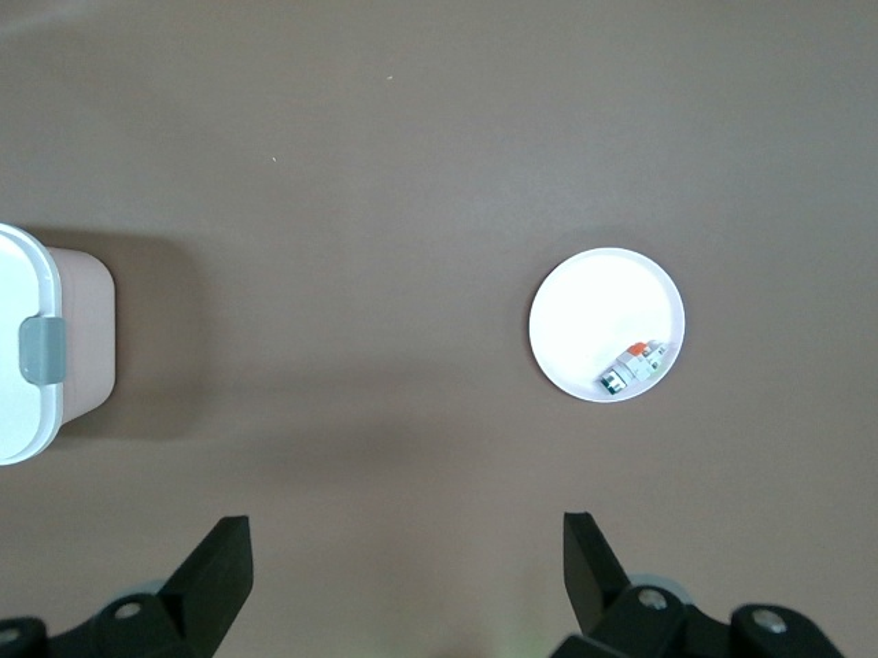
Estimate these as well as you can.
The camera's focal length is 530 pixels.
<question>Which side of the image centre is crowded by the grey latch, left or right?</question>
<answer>left</answer>
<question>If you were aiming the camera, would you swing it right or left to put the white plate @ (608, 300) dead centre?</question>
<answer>right</answer>
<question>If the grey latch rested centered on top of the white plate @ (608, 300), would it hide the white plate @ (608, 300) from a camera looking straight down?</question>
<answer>no</answer>
